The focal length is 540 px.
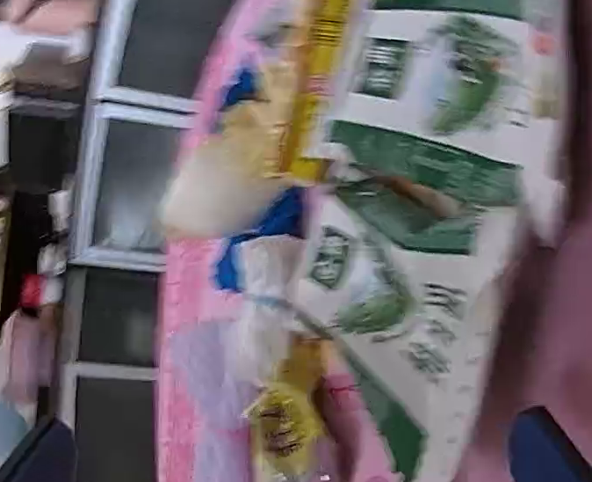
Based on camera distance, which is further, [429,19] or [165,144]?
[165,144]

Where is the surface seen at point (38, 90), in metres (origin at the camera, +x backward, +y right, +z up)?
(-1.545, -0.821, 0.490)

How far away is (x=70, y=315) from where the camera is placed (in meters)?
1.65

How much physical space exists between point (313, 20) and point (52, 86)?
155.9 centimetres

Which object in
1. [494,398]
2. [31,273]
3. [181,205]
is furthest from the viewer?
[31,273]

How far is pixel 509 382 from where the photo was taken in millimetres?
145

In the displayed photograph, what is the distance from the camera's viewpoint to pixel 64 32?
1570 millimetres

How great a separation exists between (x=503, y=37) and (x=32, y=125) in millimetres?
1744

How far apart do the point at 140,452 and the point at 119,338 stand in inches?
16.24

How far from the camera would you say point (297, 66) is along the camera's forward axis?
0.26 m

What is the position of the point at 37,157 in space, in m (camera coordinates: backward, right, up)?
(-1.703, -0.891, 0.295)

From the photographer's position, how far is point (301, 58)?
25.5cm

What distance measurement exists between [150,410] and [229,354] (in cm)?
134.3

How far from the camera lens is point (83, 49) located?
1464 millimetres

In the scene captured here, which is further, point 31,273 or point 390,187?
point 31,273

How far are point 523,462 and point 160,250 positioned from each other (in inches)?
73.37

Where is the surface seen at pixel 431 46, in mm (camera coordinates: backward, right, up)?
(-175, 47, 68)

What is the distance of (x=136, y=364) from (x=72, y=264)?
0.46 metres

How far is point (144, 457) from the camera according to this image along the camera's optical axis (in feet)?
4.55

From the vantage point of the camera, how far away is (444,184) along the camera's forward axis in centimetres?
15.9

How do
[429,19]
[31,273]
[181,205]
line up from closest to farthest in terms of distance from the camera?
1. [429,19]
2. [181,205]
3. [31,273]

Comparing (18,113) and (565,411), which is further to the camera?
(18,113)

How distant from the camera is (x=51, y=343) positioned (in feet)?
5.54
